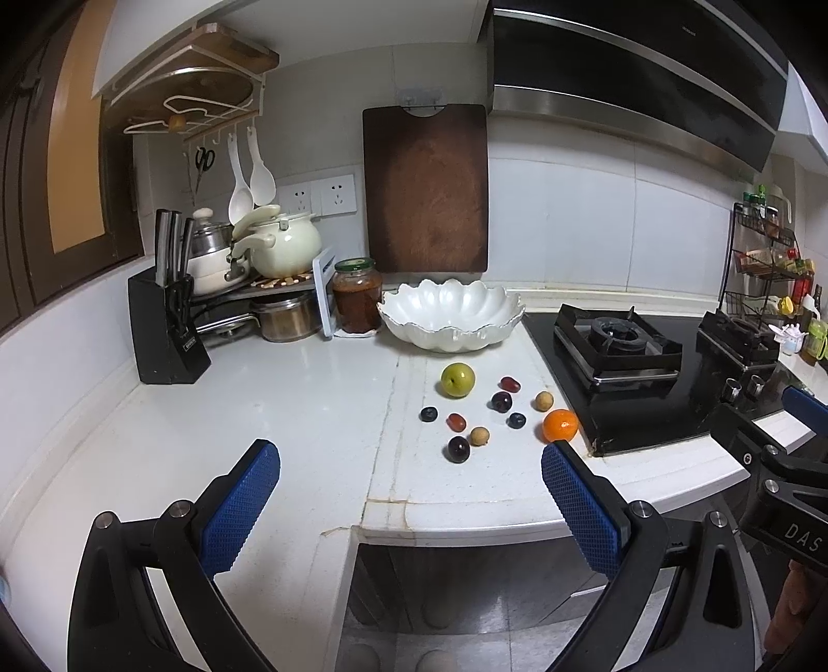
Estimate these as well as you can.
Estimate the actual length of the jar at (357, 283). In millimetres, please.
153
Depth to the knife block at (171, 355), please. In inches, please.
19
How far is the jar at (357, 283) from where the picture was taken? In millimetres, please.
606
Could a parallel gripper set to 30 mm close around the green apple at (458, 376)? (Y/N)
N
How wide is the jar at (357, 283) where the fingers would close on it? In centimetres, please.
9
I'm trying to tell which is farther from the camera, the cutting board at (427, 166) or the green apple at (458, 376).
cutting board
